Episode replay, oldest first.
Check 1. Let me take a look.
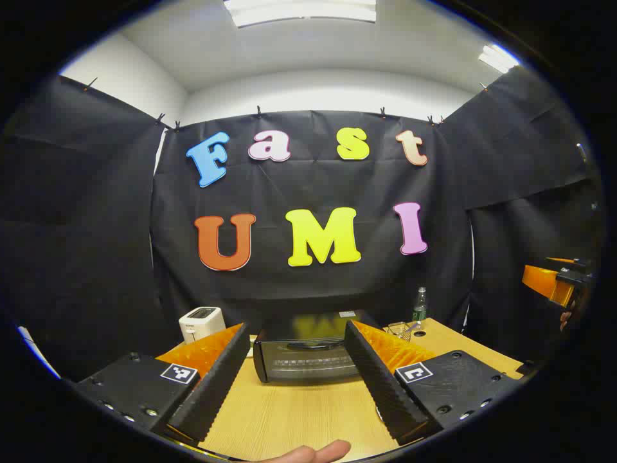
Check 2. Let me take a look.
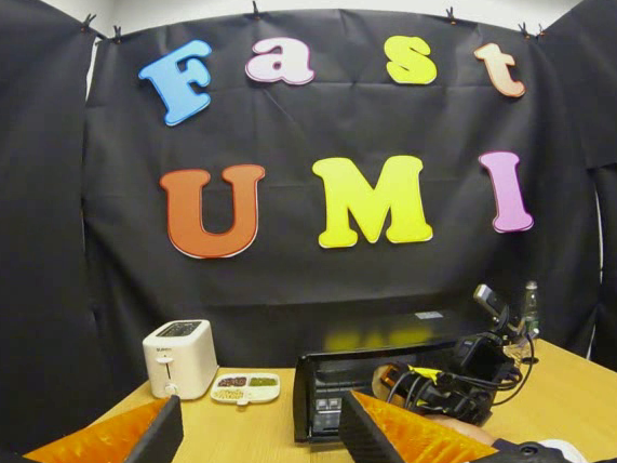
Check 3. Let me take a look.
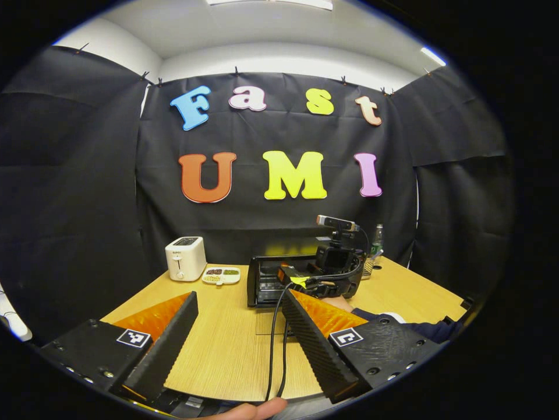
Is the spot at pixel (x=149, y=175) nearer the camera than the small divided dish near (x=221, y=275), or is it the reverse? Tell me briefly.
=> The small divided dish near (x=221, y=275) is closer to the camera.
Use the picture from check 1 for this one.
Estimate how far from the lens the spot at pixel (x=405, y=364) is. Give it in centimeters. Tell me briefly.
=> Depth: 7.4cm.
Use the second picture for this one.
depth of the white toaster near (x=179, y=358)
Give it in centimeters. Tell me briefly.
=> Close to 58.4cm.
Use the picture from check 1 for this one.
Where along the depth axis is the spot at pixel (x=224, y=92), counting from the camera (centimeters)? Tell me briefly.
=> Looks like 109.9cm.
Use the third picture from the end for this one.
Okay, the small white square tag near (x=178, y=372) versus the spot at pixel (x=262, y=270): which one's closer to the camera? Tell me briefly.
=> It's the small white square tag near (x=178, y=372).
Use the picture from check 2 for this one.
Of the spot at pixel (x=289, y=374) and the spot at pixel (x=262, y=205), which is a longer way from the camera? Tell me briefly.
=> I think the spot at pixel (x=262, y=205).
